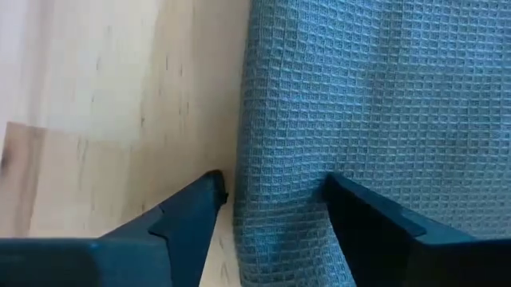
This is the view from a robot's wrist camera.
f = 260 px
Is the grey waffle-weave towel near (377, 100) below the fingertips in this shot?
No.

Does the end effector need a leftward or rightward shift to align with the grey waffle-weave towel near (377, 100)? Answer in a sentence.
To bring the tool in line with the grey waffle-weave towel, nudge it right.

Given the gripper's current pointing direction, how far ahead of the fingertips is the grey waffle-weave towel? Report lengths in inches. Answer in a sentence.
The along-axis distance from the fingertips to the grey waffle-weave towel works out to 0.4 inches.

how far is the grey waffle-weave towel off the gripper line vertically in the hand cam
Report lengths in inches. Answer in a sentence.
According to the wrist camera, the grey waffle-weave towel sits relative to the claw's center line at 1.4 inches up.

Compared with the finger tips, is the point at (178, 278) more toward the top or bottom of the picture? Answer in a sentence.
The point at (178, 278) is closer to the bottom edge than the finger tips.

